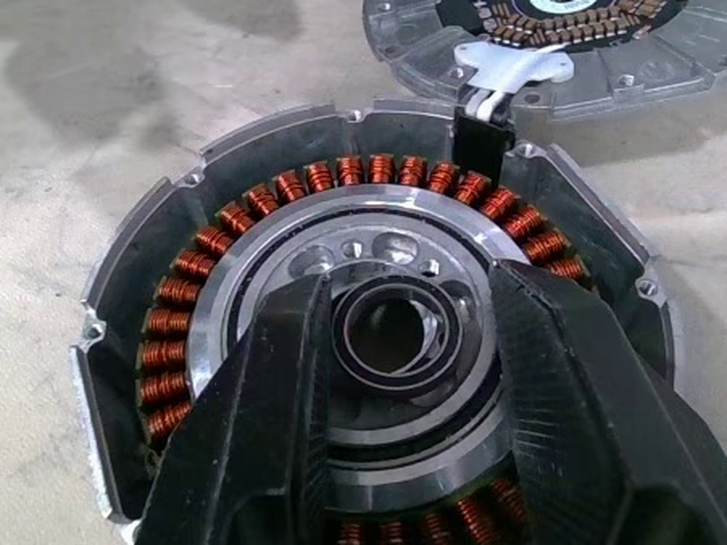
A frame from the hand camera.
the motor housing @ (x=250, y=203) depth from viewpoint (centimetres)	12.5
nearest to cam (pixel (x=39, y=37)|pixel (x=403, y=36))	pixel (x=403, y=36)
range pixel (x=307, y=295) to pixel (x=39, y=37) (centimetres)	16.8
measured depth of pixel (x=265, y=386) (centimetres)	6.9
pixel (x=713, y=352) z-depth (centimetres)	12.5
